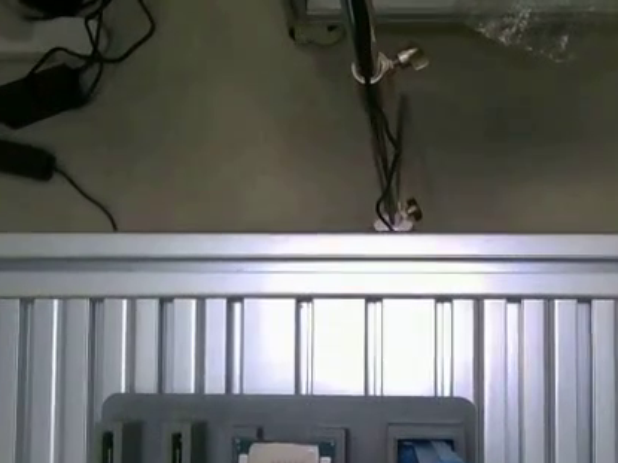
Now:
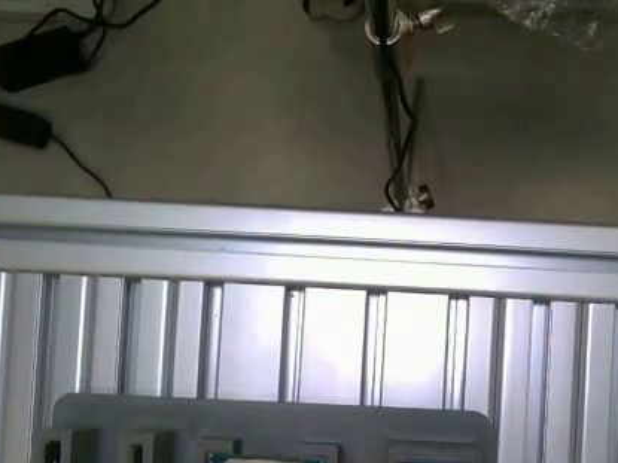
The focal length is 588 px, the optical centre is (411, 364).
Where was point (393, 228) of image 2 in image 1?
[385, 244]
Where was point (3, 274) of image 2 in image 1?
[55, 300]
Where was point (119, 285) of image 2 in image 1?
[154, 304]
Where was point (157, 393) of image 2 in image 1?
[191, 391]
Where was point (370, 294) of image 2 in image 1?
[368, 301]
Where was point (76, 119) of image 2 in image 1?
[78, 150]
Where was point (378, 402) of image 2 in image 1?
[380, 392]
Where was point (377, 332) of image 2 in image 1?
[376, 334]
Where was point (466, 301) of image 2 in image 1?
[451, 304]
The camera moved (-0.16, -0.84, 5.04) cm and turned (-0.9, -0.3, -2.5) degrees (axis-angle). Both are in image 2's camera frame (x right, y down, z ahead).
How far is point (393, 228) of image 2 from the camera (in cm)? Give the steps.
Same point in image 1: (385, 244)
Lens distortion: small
Without the rotation = (385, 244) rotated by (0.9, 0.3, 2.5) degrees = (393, 233)
Disparity in y = 233 − 228 = 5 px, too small to triangulate
Estimated depth ≈ 28.2 cm
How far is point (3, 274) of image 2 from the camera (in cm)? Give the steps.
Same point in image 1: (55, 300)
Lens distortion: small
Without the rotation = (55, 300) rotated by (0.9, 0.3, 2.5) degrees = (62, 275)
Disparity in x = 62 − 3 = 59 px
Pixels from centre = 62 − 411 = -349 px
Depth = (focal length × move right − pixels from centre × move ahead) / disparity = (588 × (-0.16) − (-349) × 5.04) / 59 = (-94.08 − (-1758.96)) / 59 = 1664.88 / 59 = 28.2 cm
